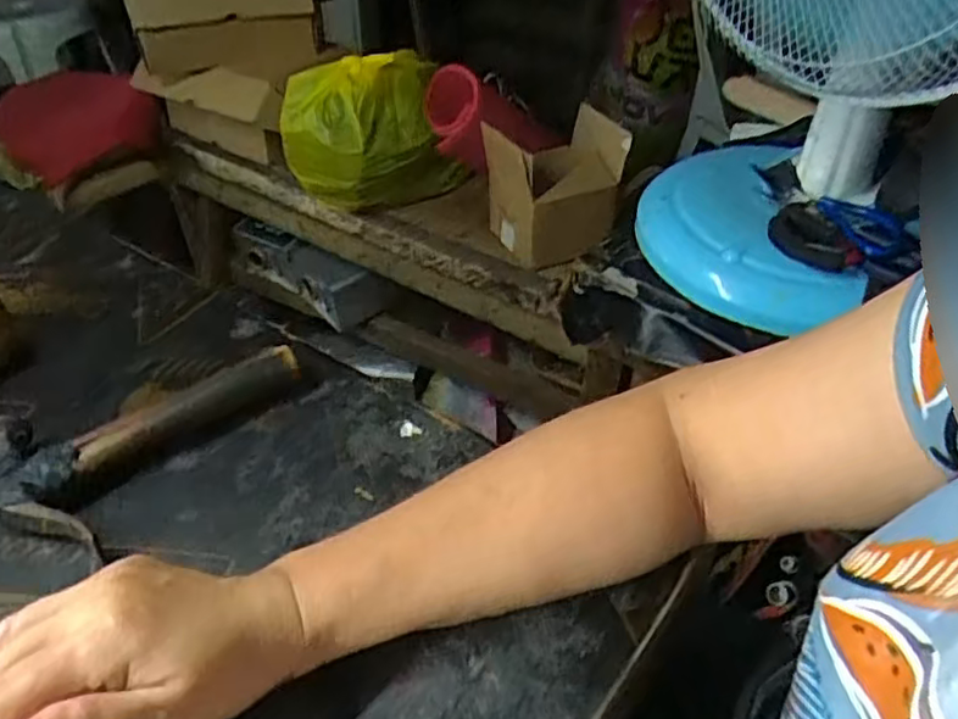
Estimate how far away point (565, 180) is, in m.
1.00
